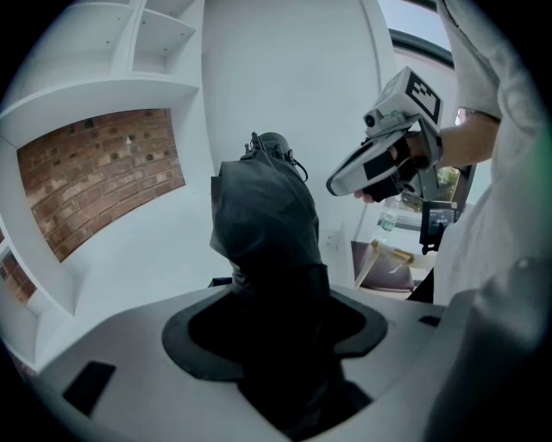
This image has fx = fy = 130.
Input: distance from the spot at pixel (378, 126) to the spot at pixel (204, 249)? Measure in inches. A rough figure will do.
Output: Around 17 inches.
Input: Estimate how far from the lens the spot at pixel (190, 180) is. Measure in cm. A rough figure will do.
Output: About 63 centimeters from the camera.
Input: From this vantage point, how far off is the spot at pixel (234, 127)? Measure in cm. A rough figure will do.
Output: It's about 71 centimeters away.
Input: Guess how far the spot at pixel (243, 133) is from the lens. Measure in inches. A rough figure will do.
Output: Depth: 28 inches.
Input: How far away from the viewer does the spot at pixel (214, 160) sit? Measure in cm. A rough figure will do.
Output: It's about 88 centimeters away.
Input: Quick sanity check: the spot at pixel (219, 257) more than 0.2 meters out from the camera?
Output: yes
